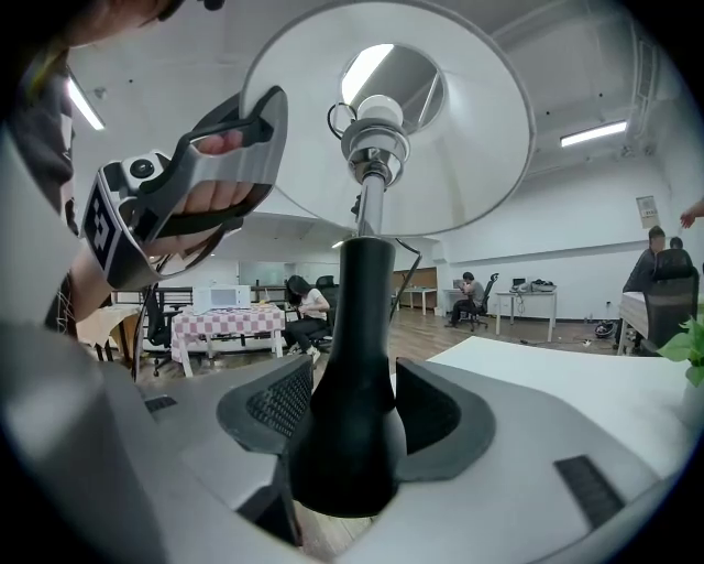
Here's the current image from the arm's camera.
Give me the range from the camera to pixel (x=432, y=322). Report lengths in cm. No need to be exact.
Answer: Roughly 371 cm from the viewpoint.
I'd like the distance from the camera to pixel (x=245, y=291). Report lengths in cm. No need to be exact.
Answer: Maybe 163 cm.
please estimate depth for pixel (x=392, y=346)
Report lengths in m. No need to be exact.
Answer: It's 2.49 m away.
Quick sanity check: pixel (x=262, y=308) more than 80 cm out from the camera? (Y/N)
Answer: Y
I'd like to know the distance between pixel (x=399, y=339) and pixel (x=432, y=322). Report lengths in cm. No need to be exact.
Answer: They're about 145 cm apart.
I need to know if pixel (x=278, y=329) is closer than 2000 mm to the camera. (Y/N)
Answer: Y
